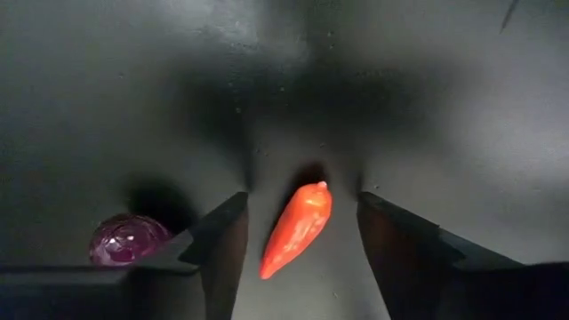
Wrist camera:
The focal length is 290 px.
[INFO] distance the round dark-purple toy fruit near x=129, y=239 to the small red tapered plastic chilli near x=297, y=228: 59 millimetres
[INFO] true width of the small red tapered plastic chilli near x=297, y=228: 15 millimetres
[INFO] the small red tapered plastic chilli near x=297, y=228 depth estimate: 104 millimetres
